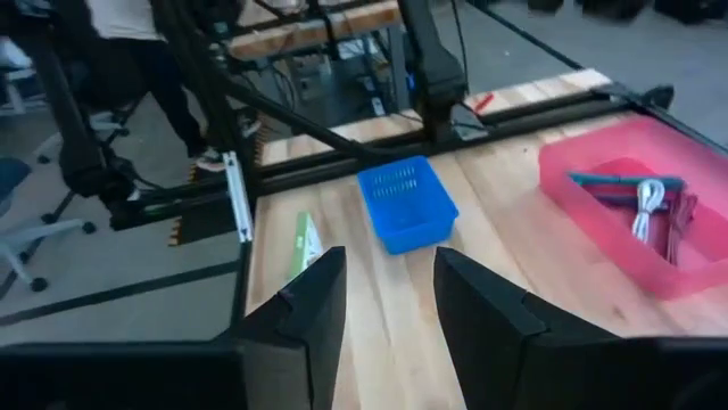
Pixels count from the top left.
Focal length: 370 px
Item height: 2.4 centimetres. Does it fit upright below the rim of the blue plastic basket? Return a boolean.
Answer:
True
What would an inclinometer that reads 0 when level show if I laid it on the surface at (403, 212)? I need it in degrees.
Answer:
1
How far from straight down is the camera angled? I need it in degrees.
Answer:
48
